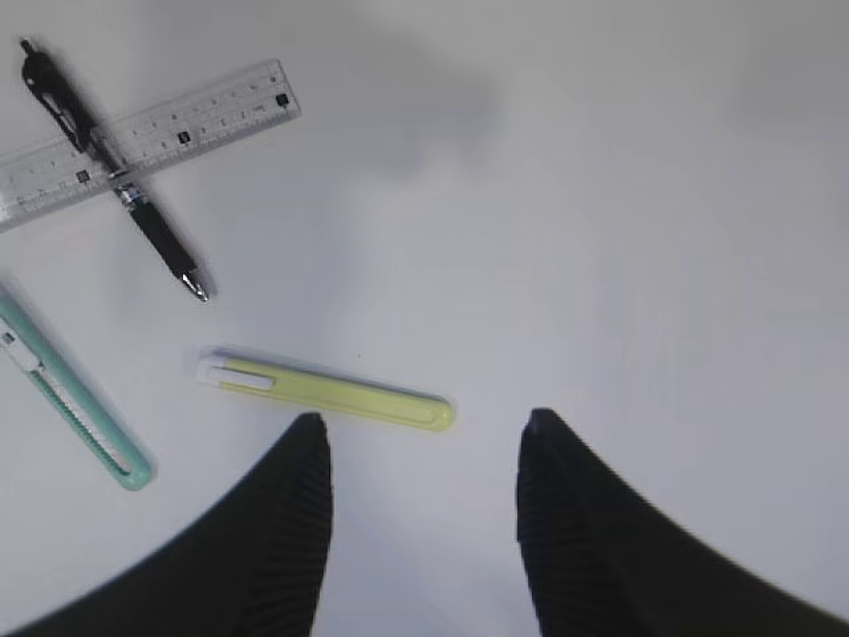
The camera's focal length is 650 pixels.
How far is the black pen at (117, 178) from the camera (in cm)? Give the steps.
True span: about 13.9 cm
Edges: (27, 56), (206, 300)
Span in pixels = sqrt((206 - 27)^2 + (300 - 56)^2) = 303 px
Distance from the camera = focal length * true span / span in pixels = 650 * 13.9 / 303 = 29.8 cm
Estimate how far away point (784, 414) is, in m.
0.34
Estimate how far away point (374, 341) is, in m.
0.33
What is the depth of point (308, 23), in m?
0.31
